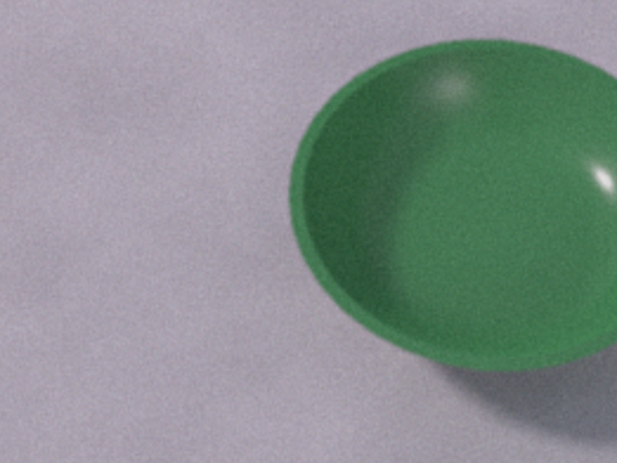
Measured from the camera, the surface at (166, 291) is 229 mm away.
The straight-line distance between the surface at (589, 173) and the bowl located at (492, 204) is 24 mm.
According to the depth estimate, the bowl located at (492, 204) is 231 mm from the camera.
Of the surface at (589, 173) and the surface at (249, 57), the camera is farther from the surface at (249, 57).
